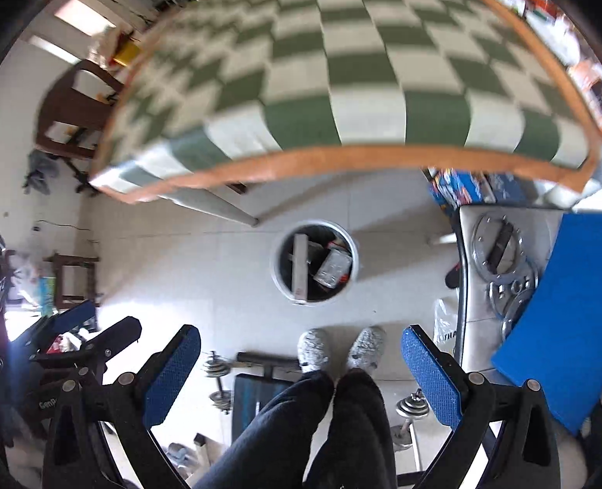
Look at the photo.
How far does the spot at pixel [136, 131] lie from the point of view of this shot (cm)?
approx. 30.9 cm
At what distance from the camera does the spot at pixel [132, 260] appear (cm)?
approx. 127.6 cm
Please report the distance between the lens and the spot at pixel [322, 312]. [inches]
approx. 36.0 in
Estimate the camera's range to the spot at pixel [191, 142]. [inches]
approx. 10.7 in
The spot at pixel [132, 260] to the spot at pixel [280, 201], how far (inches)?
approx. 42.4 in
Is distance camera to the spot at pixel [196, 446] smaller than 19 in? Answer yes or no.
no
